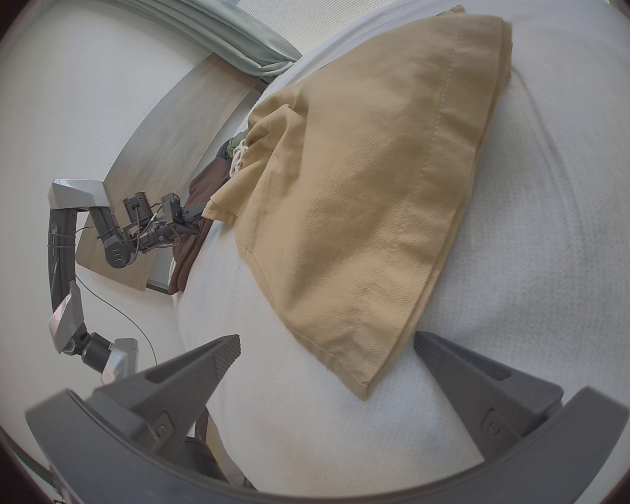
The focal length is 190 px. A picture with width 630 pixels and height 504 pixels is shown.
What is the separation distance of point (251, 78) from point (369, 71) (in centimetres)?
146.2

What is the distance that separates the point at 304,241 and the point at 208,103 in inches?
50.39

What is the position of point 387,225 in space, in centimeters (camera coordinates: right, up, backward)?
(3.2, 1.2, -8.0)

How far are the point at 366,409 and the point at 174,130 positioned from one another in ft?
4.051

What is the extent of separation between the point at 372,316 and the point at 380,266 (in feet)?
0.077

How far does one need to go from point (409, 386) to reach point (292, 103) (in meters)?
0.249

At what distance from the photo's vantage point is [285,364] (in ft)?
0.385

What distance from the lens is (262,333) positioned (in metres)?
0.145

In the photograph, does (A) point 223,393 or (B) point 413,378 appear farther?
(A) point 223,393

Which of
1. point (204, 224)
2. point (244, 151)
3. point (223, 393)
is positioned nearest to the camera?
point (223, 393)

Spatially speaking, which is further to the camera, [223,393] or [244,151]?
[244,151]

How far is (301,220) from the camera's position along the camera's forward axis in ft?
0.321

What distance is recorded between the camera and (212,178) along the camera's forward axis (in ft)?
1.565

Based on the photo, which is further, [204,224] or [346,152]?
[204,224]

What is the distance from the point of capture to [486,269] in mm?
58

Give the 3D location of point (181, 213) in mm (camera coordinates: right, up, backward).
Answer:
(-287, 80, -352)

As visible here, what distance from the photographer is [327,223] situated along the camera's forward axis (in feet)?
0.295

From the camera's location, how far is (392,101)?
0.063 metres

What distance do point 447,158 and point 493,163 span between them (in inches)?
1.29

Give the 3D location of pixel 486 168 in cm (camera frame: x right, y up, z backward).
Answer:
(8.3, 4.0, -6.5)

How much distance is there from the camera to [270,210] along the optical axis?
18.8 centimetres

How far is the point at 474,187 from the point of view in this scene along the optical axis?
0.224 ft

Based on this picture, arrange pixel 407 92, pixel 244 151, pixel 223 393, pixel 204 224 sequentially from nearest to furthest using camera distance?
1. pixel 407 92
2. pixel 223 393
3. pixel 244 151
4. pixel 204 224
